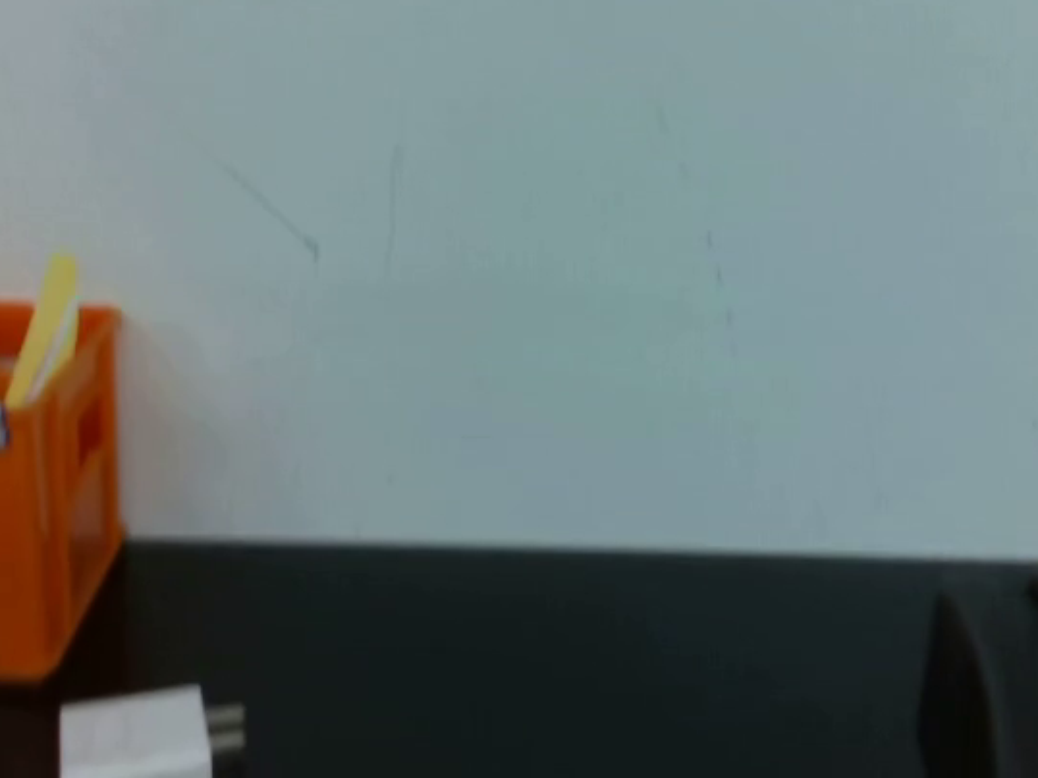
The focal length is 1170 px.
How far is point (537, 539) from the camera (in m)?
0.674
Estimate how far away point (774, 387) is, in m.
0.651
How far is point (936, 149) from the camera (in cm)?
61.4
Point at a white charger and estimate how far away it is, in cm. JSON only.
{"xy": [139, 734], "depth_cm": 45.1}
